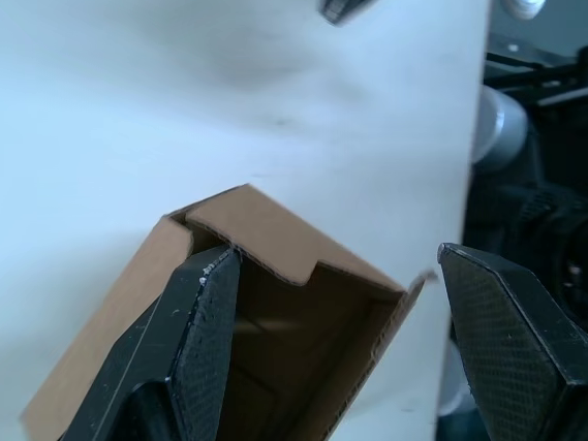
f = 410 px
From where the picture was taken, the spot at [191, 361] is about 6.3 centimetres away.
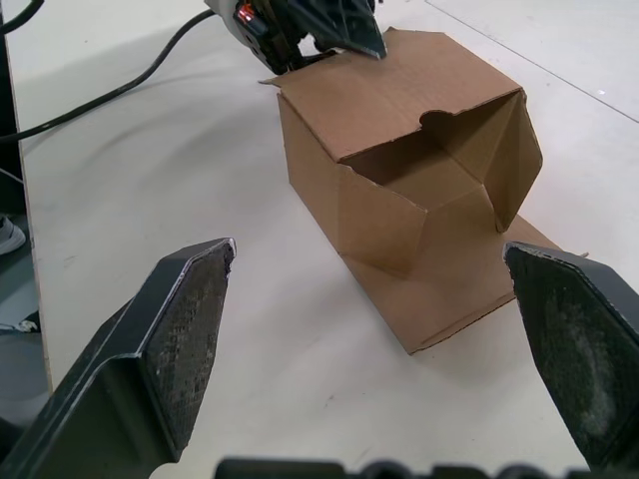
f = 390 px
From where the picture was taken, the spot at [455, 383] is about 16.7 centimetres away.
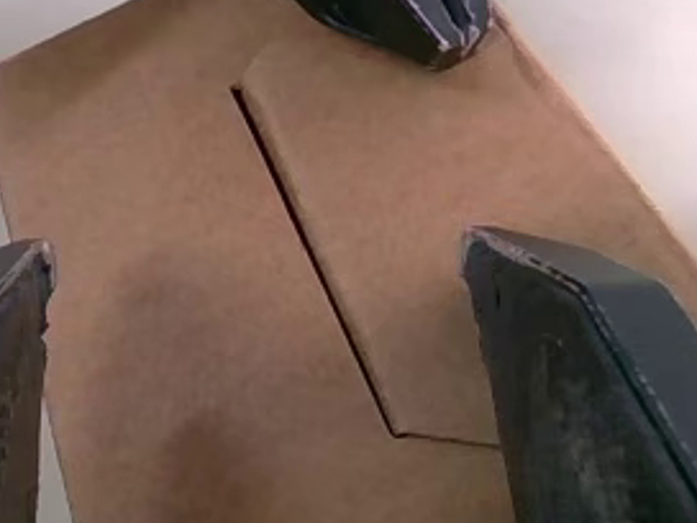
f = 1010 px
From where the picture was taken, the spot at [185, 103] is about 12.5 centimetres away.
